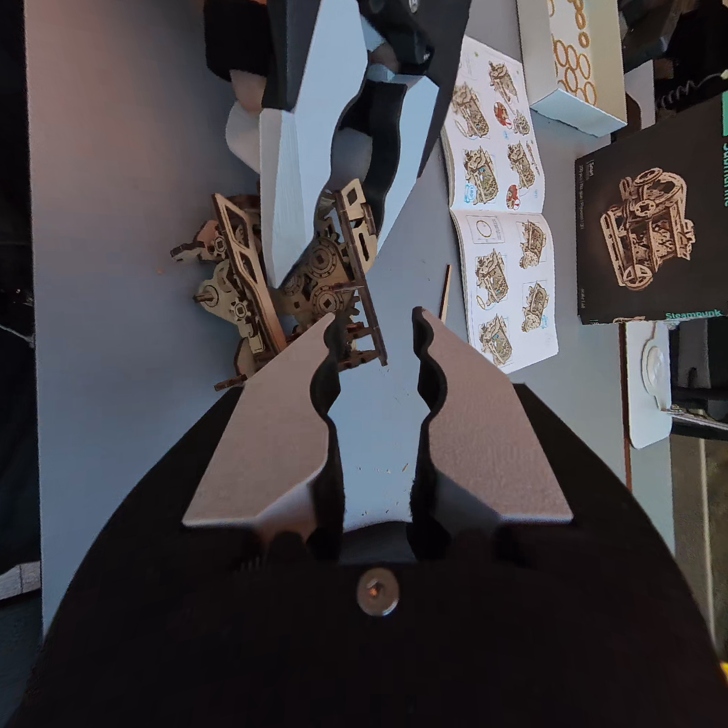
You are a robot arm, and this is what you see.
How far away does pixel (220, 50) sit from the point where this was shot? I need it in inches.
4.8 inches.
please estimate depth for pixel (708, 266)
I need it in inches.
11.8 inches.
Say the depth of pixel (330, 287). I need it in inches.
6.4 inches.
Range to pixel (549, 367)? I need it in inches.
14.6 inches.
